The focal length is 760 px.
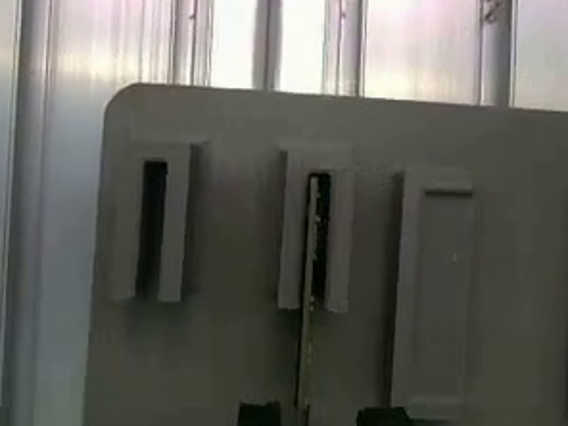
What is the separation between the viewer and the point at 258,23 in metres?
0.195

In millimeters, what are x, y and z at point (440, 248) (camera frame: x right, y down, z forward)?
(37, 8, 182)

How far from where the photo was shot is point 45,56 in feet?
0.635

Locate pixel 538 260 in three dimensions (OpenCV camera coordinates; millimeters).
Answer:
(63, 12, 193)

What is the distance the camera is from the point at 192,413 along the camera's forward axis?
0.191 m

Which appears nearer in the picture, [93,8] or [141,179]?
[141,179]

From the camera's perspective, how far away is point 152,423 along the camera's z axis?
191 mm

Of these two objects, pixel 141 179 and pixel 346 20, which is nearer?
pixel 141 179

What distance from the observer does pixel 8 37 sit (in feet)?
0.628

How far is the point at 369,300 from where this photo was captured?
191 millimetres

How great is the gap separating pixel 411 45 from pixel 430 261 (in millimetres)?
57

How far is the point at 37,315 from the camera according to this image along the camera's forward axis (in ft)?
0.642

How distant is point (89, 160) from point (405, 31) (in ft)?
0.290

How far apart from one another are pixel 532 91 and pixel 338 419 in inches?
3.83

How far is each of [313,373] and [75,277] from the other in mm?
64

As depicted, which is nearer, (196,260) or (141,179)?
(141,179)

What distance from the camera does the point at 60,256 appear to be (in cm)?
19.4

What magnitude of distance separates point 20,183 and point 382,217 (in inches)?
3.65

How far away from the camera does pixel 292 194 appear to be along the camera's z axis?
179 millimetres

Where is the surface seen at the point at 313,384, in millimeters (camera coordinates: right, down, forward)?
(7, 42, 191)

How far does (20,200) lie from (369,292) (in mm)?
92
